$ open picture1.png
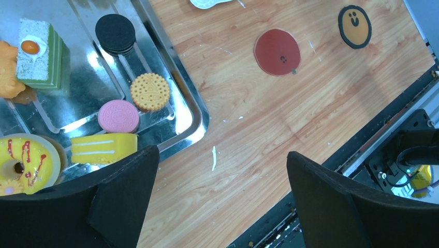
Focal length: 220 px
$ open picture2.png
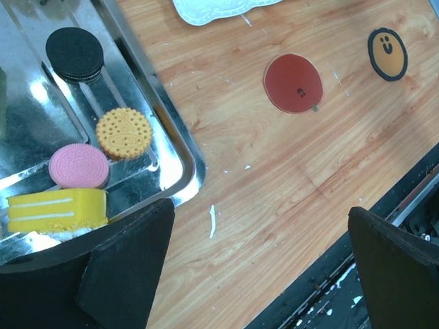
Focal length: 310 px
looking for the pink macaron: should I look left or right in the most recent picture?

left

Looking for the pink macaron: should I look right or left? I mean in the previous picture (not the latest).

left

